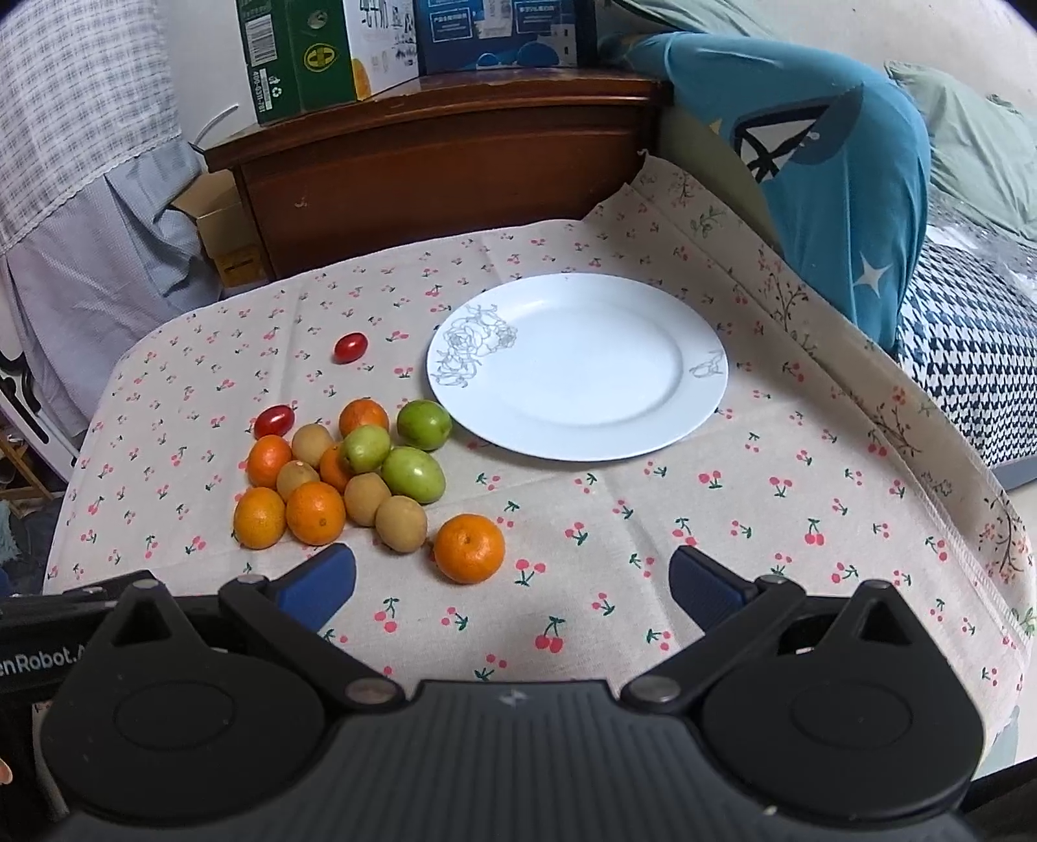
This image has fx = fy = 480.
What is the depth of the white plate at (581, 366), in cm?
32.6
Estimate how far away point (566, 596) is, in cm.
21.9
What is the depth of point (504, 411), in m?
0.298
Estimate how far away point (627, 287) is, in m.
0.379
